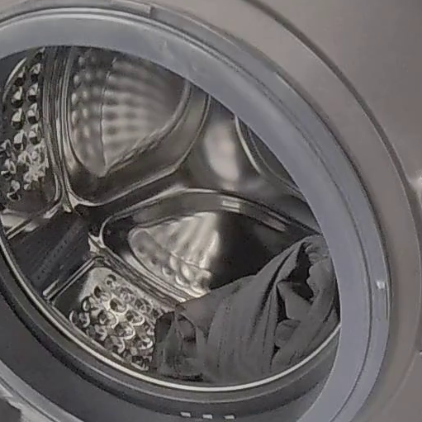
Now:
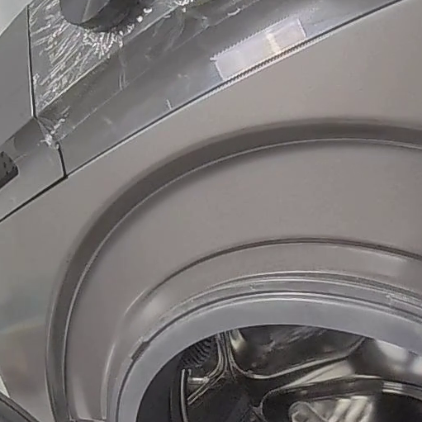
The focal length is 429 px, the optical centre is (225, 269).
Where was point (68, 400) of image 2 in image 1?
out of view
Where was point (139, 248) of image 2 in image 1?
out of view
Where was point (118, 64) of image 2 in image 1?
out of view
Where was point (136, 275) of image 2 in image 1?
out of view
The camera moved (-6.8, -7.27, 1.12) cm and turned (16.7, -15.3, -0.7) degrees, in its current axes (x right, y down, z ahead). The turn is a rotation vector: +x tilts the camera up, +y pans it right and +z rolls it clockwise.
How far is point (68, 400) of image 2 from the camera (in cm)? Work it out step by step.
Same point in image 1: out of view, so can't triangulate
Depth ~ 34.2 cm
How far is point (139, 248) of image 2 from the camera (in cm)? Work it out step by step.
Same point in image 1: out of view, so can't triangulate
Depth ~ 24.9 cm
